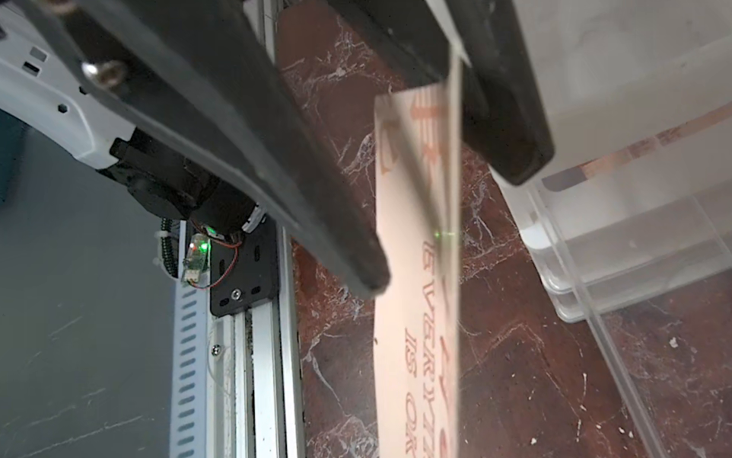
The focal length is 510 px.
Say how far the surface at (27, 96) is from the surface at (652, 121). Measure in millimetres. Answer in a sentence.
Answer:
Taking depth into account, the surface at (27, 96) and the surface at (652, 121) are 380 mm apart.
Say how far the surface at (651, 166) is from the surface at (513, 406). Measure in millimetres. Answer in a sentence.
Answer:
Taking depth into account, the surface at (651, 166) and the surface at (513, 406) are 194 mm apart.
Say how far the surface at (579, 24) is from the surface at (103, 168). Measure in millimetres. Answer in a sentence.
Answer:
Taking depth into account, the surface at (579, 24) and the surface at (103, 168) are 354 mm apart.
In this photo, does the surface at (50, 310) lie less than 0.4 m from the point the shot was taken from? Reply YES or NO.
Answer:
NO
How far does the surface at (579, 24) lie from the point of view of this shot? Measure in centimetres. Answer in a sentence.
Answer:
The camera is separated from the surface at (579, 24) by 20.4 cm.
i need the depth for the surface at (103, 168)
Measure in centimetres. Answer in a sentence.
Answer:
The depth of the surface at (103, 168) is 41.9 cm.
